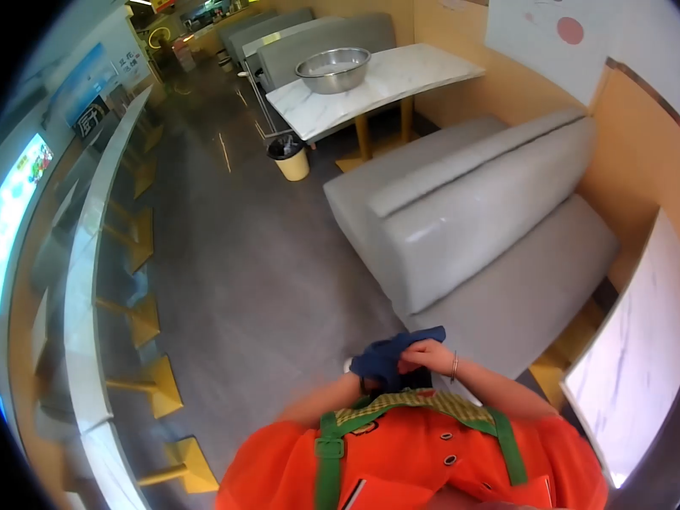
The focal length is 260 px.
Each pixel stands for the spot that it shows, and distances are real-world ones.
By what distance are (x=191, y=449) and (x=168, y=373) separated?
1.723ft

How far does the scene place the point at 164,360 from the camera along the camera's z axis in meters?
1.282

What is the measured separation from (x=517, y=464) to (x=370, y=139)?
1.751 m

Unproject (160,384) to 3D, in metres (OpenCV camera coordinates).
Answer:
(-1.181, 0.794, 1.211)

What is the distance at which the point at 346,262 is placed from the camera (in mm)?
1477

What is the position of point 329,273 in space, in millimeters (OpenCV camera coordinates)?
(-61, 104, 1452)

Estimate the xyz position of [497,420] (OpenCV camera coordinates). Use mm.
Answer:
(166, 182, 203)

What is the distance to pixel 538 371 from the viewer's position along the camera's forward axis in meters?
0.968

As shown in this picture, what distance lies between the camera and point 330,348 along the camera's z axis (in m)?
1.261

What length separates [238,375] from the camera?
4.158 feet

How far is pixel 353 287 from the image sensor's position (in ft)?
4.578

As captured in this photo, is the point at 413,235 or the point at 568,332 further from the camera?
the point at 568,332

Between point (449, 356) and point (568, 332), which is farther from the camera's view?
point (568, 332)

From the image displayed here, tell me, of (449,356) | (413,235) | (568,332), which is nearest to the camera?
(449,356)

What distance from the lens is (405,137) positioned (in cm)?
161.3

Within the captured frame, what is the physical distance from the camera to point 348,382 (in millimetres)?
402

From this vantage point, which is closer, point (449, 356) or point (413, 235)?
point (449, 356)

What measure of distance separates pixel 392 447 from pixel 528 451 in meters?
0.143

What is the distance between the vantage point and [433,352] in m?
0.420

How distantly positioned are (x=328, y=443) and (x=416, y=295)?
0.656m

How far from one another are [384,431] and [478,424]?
0.103m

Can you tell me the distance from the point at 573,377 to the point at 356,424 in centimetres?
64.2

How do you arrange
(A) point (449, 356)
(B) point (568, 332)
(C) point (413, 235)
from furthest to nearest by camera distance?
1. (B) point (568, 332)
2. (C) point (413, 235)
3. (A) point (449, 356)
